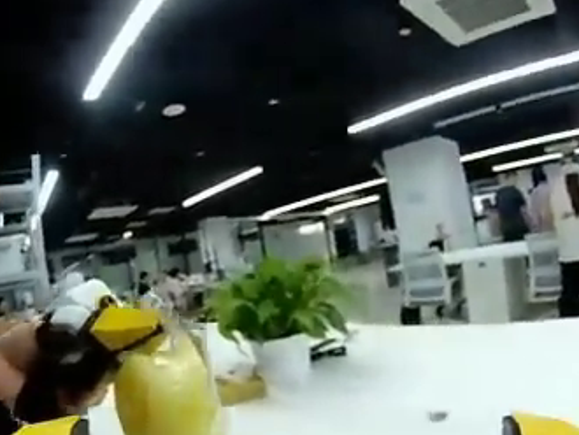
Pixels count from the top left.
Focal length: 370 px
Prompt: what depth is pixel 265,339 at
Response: 2.8 feet

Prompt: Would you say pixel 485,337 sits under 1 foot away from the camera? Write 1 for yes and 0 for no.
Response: 0

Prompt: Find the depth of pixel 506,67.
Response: 10.8 feet

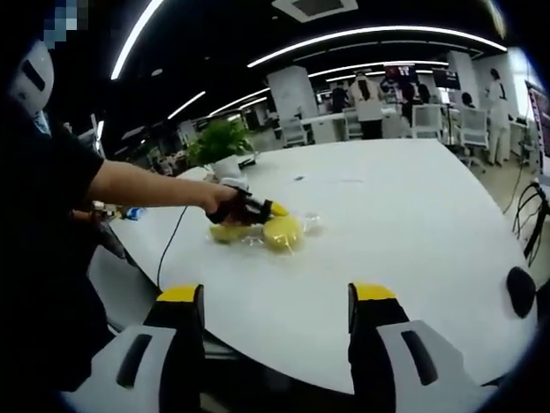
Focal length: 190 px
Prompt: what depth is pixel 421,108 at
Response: 5.2 feet

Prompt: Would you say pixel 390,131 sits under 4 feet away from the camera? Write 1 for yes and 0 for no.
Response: 0

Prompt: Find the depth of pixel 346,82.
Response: 14.8 feet

